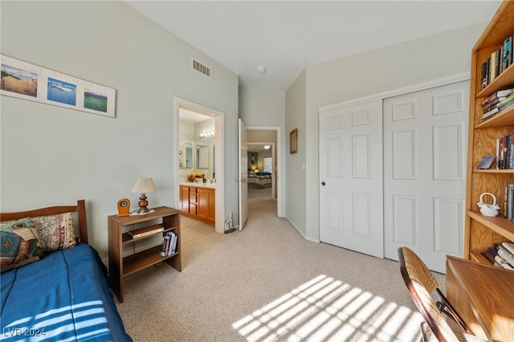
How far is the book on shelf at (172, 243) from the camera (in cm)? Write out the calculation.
Edges: (171, 231), (172, 254)
Physical size ≈ 24.8 cm
Size in the image = √((172 - 171)² + (254 - 231)²) = 23 px
Focal length ≈ 180 px
Distance = focal length · physical size / size in the image = 180 · 24.8 / 23 = 194.1 cm
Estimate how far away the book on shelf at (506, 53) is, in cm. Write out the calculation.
Edges: (513, 34), (500, 72)
Physical size ≈ 25.3 cm
Size in the image = √((513 - 500)² + (72 - 34)²) = 40 px
Distance = focal length · physical size / size in the image = 180 · 25.3 / 40 = 113.8 cm
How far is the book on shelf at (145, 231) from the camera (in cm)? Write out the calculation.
Edges: (128, 235), (163, 227)
Physical size ≈ 35.8 cm
Size in the image = √((163 - 128)² + (235 - 227)²) = 36 px
Distance = focal length · physical size / size in the image = 180 · 35.8 / 36 = 179.0 cm
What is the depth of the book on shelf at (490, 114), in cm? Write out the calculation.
Edges: (481, 118), (498, 109)
Physical size ≈ 13.8 cm
Size in the image = √((498 - 481)² + (118 - 109)²) = 19 px
Distance = focal length · physical size / size in the image = 180 · 13.8 / 19 = 130.7 cm
